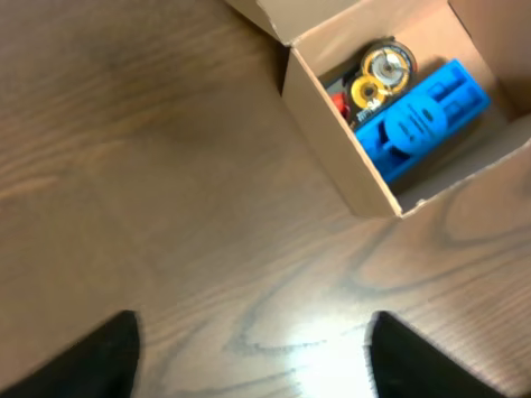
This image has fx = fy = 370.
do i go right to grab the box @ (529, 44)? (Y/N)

Y.

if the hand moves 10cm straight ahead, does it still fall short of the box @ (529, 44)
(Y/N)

Y.

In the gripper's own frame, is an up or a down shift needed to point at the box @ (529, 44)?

Up.

